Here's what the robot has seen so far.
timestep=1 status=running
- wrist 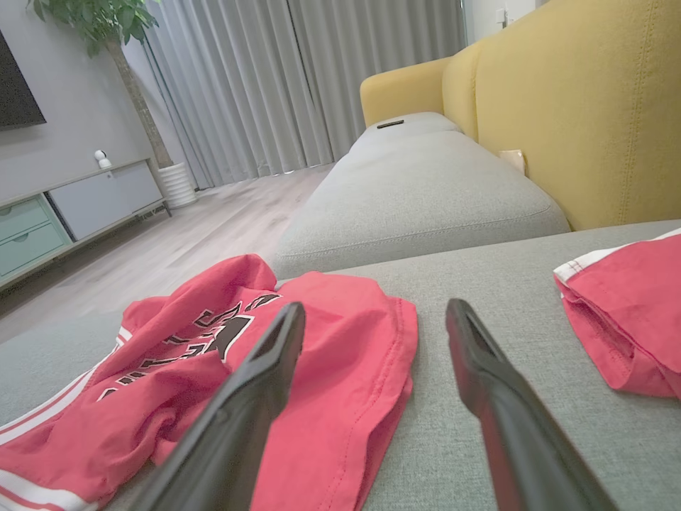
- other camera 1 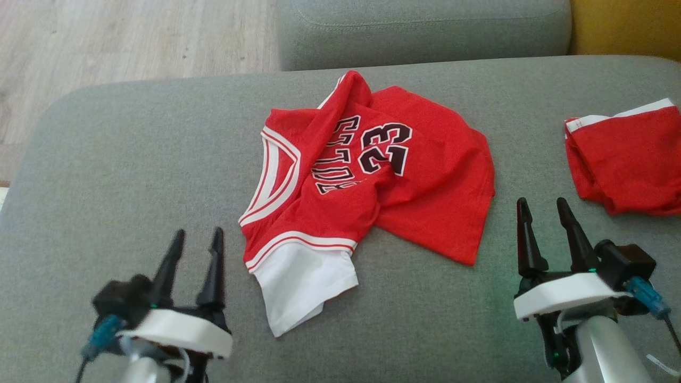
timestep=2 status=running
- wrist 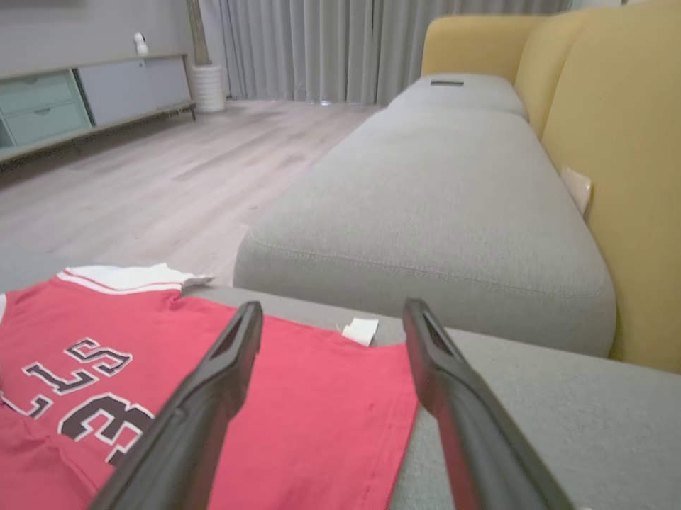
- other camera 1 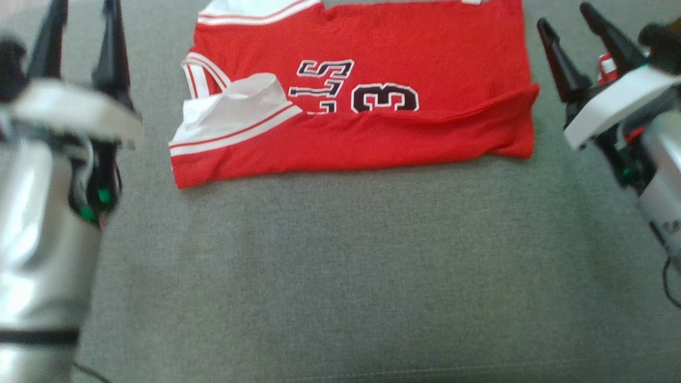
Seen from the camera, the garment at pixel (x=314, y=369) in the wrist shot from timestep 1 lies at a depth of 0.23 m.
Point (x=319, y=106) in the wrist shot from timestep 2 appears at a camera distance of 3.41 m.
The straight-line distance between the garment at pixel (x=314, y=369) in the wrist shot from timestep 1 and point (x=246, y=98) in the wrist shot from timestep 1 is 3.97 m.
